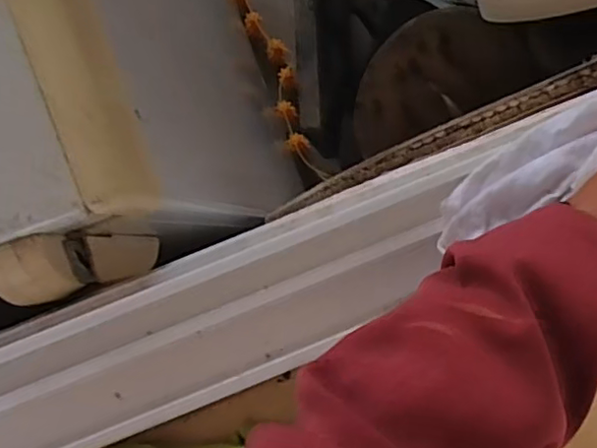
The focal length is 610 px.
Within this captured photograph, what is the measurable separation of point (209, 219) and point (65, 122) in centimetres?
31.2

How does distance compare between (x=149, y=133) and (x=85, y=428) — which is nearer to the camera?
(x=85, y=428)

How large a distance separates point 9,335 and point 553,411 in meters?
0.347

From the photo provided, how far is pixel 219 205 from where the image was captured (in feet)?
2.414

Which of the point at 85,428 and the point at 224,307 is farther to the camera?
the point at 85,428

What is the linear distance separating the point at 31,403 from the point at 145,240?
0.180 meters

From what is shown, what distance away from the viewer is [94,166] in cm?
40.5

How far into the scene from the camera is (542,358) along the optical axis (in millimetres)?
224

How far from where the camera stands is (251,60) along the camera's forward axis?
121.0cm

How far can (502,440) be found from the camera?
0.226 metres

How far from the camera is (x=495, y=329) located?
22.5cm

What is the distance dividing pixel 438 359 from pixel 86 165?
262mm

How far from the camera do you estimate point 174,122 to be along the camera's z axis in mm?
695

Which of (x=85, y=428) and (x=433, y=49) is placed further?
(x=433, y=49)

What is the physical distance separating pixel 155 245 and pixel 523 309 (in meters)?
0.409

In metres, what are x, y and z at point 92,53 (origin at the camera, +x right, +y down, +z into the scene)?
(-0.126, -0.108, 0.427)

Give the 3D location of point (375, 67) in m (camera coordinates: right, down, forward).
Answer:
(0.116, -0.230, 0.903)

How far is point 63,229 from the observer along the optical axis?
436mm

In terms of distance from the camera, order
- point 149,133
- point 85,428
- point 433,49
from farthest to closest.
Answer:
1. point 433,49
2. point 149,133
3. point 85,428

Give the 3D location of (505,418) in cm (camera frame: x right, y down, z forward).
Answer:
(7.9, 7.5, 22.4)

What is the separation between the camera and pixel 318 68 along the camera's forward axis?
844mm

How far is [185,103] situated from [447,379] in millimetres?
567

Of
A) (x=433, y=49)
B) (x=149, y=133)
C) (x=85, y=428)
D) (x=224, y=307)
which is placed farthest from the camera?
(x=433, y=49)
